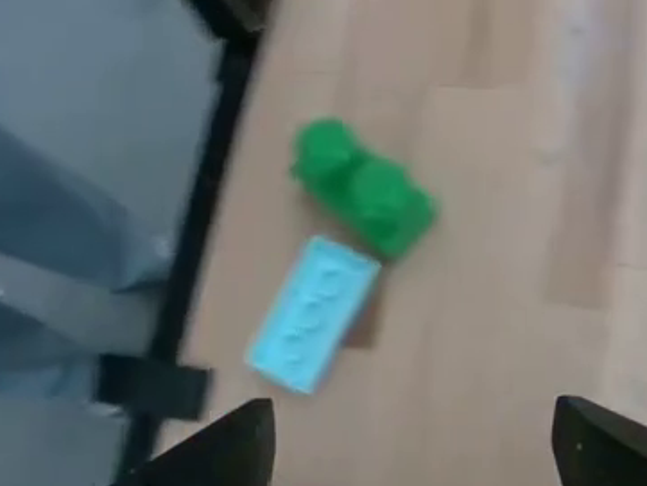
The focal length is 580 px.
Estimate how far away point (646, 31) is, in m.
0.257
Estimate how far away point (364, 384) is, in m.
0.251
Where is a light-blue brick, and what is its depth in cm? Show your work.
Location: (312, 314)
Edge pixels: (274, 384), (350, 247)
Apparent size = √((350 − 274)² + (384 − 247)²) = 157 px
Physical size ≈ 6.7 cm
Distance from the camera = focal length × physical size / apparent size = 580 × 6.7 / 157 = 24.8 cm
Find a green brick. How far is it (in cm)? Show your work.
Location: (362, 182)
Edge pixels: (298, 133), (419, 237)
Apparent size = √((419 − 298)² + (237 − 133)²) = 160 px
Physical size ≈ 6.7 cm
Distance from the camera = focal length × physical size / apparent size = 580 × 6.7 / 160 = 24.3 cm
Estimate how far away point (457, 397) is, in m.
0.241
